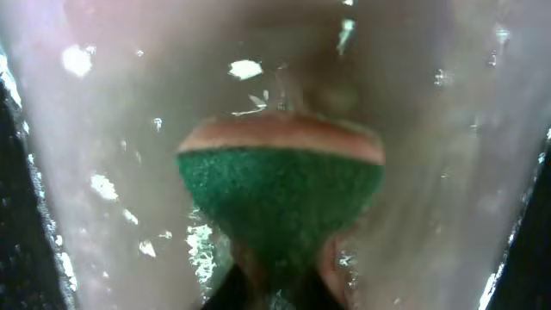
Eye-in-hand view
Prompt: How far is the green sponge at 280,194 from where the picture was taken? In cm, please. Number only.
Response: 7.4

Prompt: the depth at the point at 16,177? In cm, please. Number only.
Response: 9.7

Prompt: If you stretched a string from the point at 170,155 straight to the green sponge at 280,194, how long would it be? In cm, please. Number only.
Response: 4.5

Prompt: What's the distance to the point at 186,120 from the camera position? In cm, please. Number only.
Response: 9.2

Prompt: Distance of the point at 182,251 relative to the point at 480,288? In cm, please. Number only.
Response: 11.7

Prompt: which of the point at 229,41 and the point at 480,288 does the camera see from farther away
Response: point at 480,288

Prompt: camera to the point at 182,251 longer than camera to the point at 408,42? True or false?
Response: True

